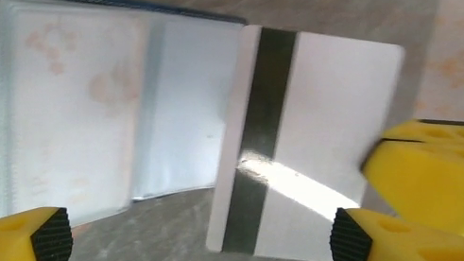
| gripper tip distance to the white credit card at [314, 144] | 56 millimeters |
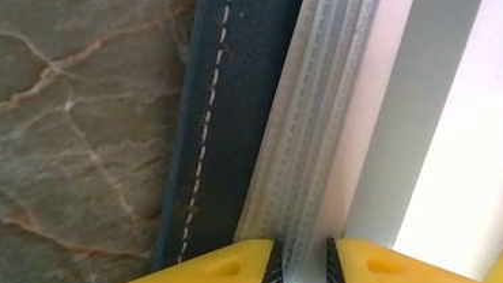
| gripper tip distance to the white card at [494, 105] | 44 millimeters |
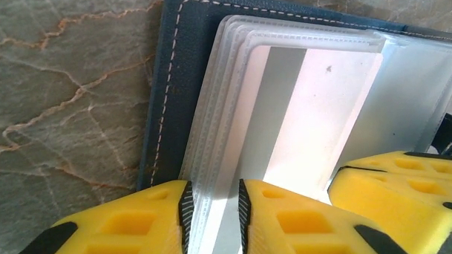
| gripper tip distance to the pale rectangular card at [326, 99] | 48 millimeters |
